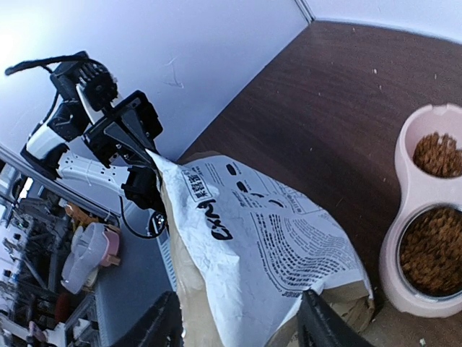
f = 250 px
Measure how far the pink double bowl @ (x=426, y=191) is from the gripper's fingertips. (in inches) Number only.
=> 11.2
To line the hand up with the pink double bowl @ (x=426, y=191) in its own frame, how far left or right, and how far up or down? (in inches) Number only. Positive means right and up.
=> [9.4, -1.3]
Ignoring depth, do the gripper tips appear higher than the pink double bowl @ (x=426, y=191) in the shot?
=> no
